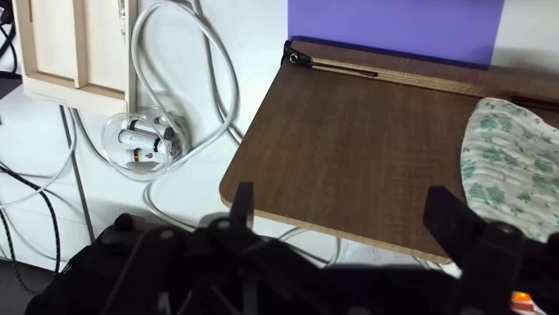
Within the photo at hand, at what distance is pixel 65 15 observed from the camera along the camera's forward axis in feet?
1.562

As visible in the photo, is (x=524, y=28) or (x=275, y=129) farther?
(x=524, y=28)

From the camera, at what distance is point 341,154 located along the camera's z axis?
314 mm

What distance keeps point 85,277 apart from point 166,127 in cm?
27.1

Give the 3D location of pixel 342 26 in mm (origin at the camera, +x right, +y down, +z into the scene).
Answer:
(79, -170, 411)

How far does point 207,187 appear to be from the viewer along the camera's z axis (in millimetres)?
556

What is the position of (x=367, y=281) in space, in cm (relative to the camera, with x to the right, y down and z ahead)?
(2.4, 3.5, 9.1)

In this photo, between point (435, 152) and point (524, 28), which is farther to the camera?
point (524, 28)

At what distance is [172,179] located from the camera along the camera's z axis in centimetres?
56.6

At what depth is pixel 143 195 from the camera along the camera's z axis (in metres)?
0.593

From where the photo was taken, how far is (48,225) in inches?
27.50

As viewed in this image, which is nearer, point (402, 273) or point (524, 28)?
point (402, 273)

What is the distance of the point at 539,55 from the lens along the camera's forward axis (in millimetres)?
383

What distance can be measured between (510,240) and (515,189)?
179mm

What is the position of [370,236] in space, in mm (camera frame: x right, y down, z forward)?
(71, 61, 254)

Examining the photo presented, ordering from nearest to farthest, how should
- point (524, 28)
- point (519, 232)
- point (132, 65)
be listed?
point (519, 232), point (524, 28), point (132, 65)

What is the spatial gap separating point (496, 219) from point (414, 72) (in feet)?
0.696

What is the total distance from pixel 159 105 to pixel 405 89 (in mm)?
349

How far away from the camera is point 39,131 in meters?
0.591

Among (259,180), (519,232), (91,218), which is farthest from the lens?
(91,218)

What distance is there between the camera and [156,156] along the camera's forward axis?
1.648ft

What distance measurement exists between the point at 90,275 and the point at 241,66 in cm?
40.3

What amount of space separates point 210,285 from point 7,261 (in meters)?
0.928
